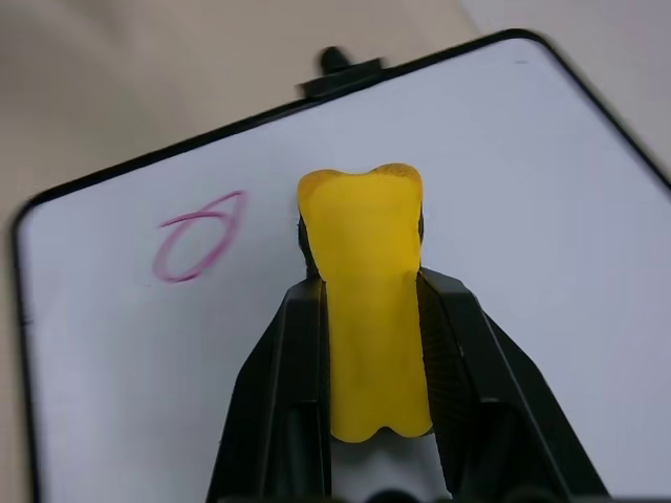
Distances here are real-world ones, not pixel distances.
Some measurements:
The vector from pixel 434,305 to pixel 174,214 has a length of 0.090 metres.
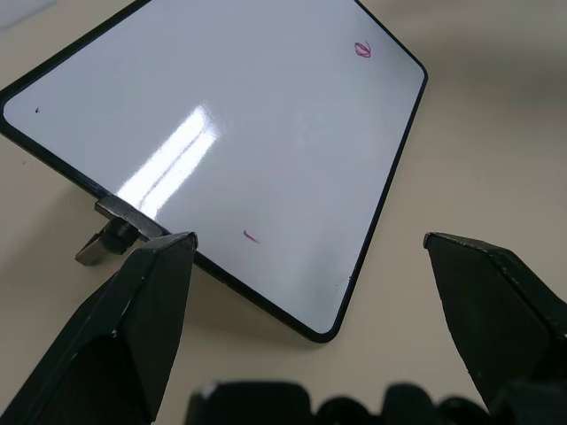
The vector from pixel 387,204 to pixel 289,241 has a length of 0.089 metres.
